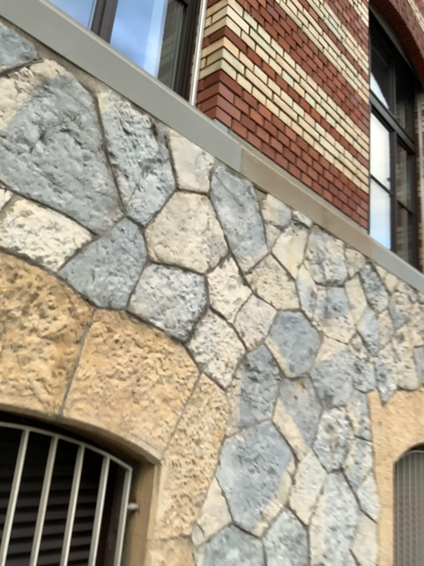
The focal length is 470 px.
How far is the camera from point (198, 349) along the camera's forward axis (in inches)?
77.2

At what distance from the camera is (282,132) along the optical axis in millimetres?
2885

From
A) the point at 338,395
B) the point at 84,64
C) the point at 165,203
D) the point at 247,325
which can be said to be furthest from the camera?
the point at 338,395

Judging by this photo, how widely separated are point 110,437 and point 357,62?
11.7 feet

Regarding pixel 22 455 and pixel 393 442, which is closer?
pixel 22 455

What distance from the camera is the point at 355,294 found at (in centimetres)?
305

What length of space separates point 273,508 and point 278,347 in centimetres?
73

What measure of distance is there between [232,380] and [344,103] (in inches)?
97.6

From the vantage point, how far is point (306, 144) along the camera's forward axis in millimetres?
3076

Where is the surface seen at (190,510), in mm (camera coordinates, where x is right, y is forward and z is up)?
(-81, 1811, -890)

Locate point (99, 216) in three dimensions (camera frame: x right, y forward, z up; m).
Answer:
(-0.40, 1.69, 0.21)

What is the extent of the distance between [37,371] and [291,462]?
4.67 ft

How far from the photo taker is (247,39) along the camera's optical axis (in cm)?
274

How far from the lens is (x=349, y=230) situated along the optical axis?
10.2ft

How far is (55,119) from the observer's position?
5.28 feet

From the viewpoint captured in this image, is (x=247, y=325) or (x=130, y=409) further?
(x=247, y=325)

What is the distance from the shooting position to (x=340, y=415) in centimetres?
269

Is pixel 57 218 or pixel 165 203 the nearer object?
pixel 57 218

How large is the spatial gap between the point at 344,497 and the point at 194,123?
6.99 feet

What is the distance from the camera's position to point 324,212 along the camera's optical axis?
2945mm

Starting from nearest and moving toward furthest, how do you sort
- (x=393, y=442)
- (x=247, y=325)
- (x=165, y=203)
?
1. (x=165, y=203)
2. (x=247, y=325)
3. (x=393, y=442)

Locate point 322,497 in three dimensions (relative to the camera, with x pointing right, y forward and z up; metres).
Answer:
(0.58, 2.48, -1.15)

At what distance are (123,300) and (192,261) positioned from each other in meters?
0.40
